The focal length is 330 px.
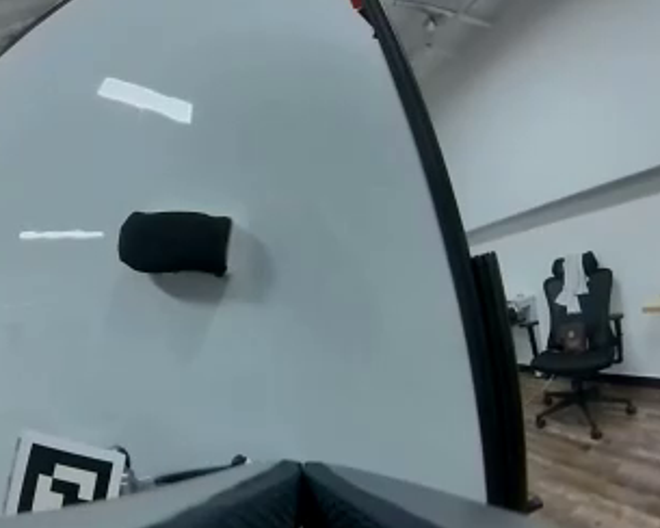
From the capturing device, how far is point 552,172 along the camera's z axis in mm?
2290

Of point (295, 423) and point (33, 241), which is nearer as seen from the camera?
point (295, 423)

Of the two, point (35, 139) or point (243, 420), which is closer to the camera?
point (243, 420)

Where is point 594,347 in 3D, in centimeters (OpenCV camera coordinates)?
(177.0, 50.7, 183.0)

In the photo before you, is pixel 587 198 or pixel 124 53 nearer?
pixel 124 53

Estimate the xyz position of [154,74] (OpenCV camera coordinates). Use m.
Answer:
(-0.203, -0.232, 0.336)

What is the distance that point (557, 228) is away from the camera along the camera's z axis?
7.929ft

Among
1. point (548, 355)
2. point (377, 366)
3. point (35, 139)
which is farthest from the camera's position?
point (548, 355)

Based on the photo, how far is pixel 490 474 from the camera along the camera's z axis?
0.873 ft

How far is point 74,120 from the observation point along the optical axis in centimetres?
34.4

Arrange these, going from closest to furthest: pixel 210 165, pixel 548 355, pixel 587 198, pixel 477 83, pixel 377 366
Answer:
1. pixel 377 366
2. pixel 210 165
3. pixel 548 355
4. pixel 587 198
5. pixel 477 83

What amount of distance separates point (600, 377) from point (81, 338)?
2.553 meters

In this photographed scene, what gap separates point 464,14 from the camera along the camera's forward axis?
7.754ft

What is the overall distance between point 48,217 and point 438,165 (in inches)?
18.10

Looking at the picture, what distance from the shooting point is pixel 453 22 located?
100.17 inches

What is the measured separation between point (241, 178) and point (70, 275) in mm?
243

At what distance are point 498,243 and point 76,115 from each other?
3294mm

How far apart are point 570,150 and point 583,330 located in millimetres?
1300

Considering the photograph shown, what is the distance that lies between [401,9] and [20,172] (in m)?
2.864

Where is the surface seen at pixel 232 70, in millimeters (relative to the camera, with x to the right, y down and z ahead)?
(-102, -214, 326)

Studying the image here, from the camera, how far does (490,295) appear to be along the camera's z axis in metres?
0.277

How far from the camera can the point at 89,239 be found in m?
0.326

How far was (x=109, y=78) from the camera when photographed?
13.52 inches
